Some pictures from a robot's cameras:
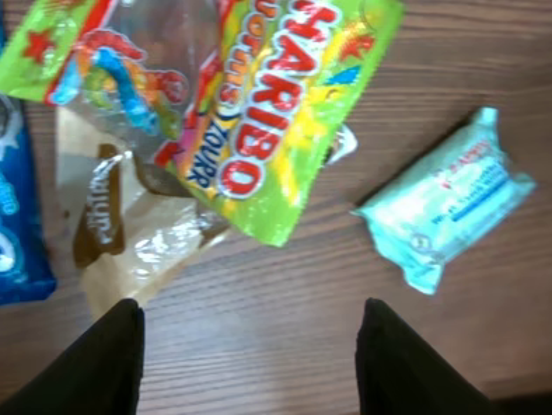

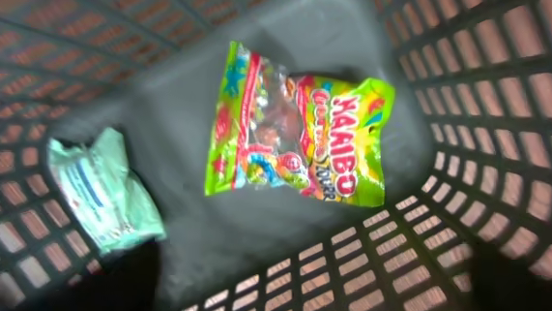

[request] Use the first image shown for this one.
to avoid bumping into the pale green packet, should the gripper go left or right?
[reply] left
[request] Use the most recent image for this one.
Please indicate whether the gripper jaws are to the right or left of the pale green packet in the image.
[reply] right
